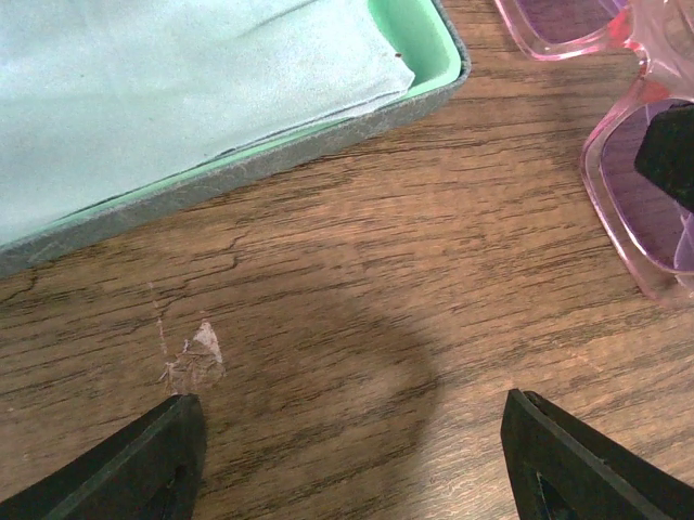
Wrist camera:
In this image, the small pale scuff @ (196, 368) sits on the gripper's left.
The forward distance from the fingertips along the gripper's axis to the small pale scuff @ (196, 368) is one centimetre.
The axial distance from the jaws to the cloth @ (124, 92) is four centimetres.
The left/right gap between the gripper fingers and the cloth measures six centimetres to the left.
